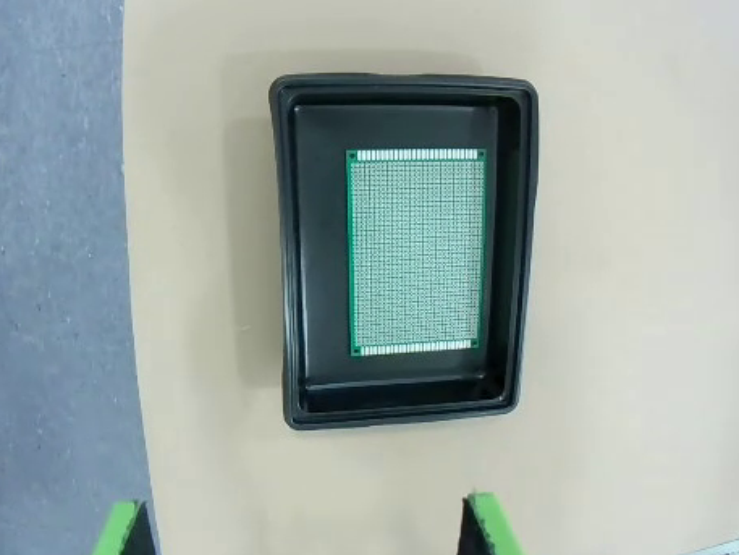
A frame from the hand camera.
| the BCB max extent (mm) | 118 |
